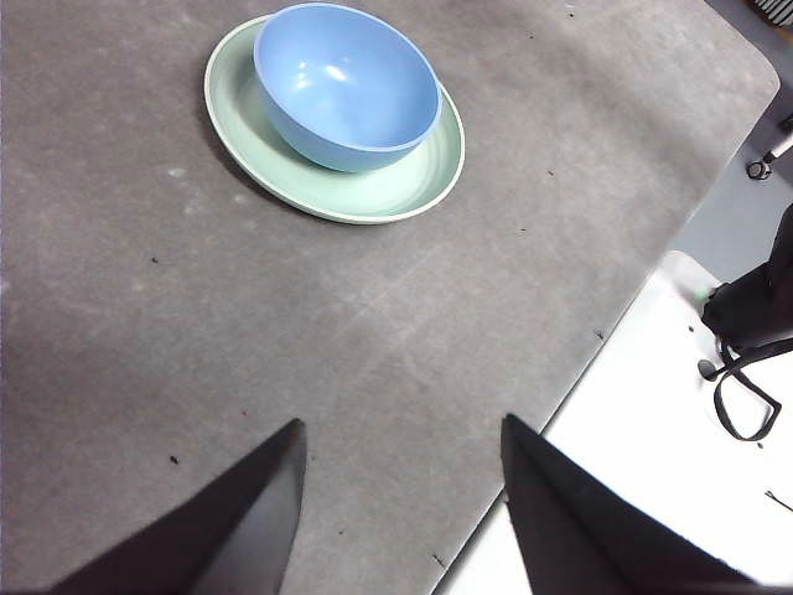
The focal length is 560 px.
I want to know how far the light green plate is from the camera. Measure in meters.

Approx. 0.443 m

